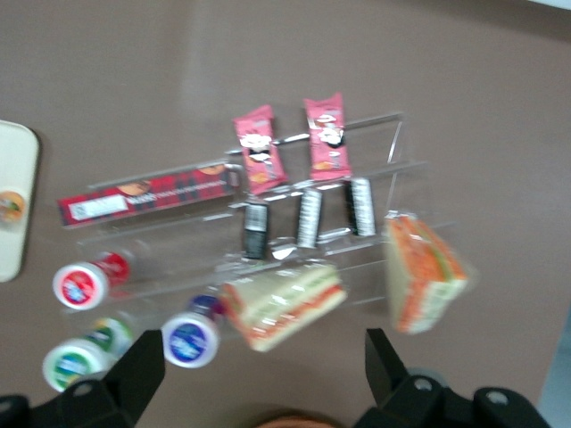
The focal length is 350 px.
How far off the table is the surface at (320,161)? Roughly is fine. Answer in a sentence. It's 63 mm up.
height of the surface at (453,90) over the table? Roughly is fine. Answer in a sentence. Its height is 0 mm.
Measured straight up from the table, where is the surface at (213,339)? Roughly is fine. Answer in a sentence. It's 228 mm up.
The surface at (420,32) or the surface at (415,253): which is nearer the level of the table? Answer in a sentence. The surface at (420,32) is lower.
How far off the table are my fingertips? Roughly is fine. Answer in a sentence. The tips are 425 mm up.
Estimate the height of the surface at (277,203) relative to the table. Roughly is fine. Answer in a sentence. It's 16 mm up.
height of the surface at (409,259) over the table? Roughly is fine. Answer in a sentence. It's 222 mm up.
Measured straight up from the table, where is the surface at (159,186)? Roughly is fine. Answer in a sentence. It's 111 mm up.
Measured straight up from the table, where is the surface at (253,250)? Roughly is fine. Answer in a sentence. Its height is 139 mm.
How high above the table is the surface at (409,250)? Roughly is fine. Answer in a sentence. Its height is 210 mm.
